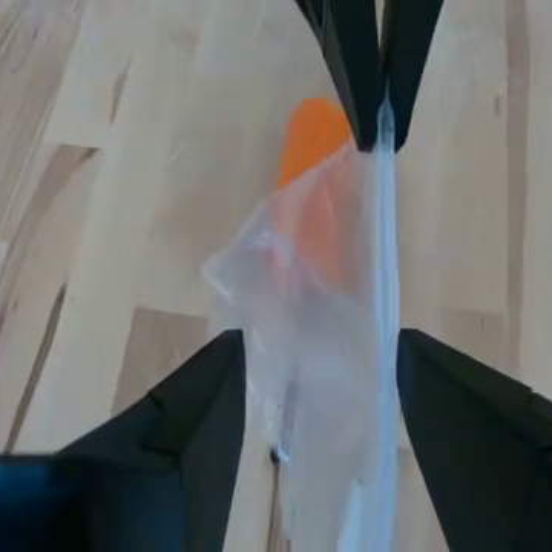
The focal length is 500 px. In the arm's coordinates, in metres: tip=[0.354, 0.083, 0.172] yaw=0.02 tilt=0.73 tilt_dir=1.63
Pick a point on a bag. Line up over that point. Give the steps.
Bag: pixel (310, 261)
Going straight down, the gripper lands at: (307, 421)
Gap right in the image ≈ 0.003 m
Gap up in the image ≈ 0.084 m
Image right, in the arm's axes = (cos(yaw), sin(yaw)) = (cos(0.02), sin(0.02)) = (1.000, 0.020)
Image up, in the arm's axes = (-sin(yaw), cos(yaw)) = (-0.020, 1.000)
Move = gap right × image right + gap up × image up = 0.003 × (1.000, 0.020) + 0.084 × (-0.020, 1.000) = (0.001, 0.084) m
Target = tip + move = (0.354, 0.083) + (0.001, 0.084) = (0.355, 0.167) m
Length of the move = √(0.001² + 0.084²) = 0.084 m
Lined up before the move (within 0.02 m)? 0.084 ≥ 0.02, so no
